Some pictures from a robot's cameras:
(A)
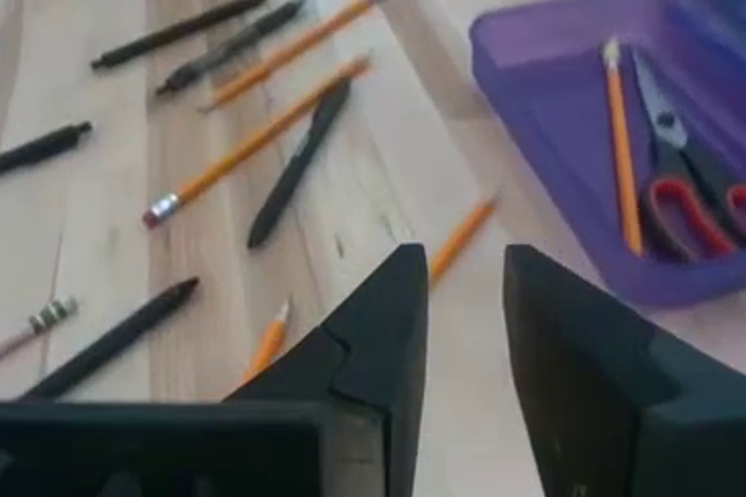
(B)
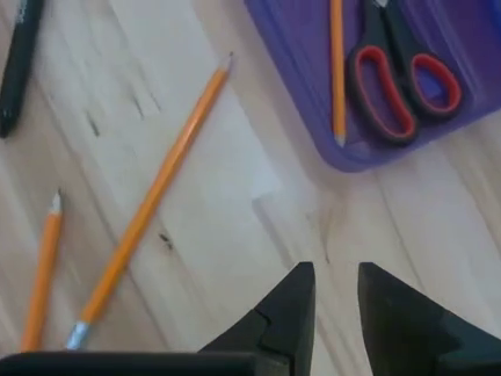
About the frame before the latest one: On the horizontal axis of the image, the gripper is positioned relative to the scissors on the left.
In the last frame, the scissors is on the right.
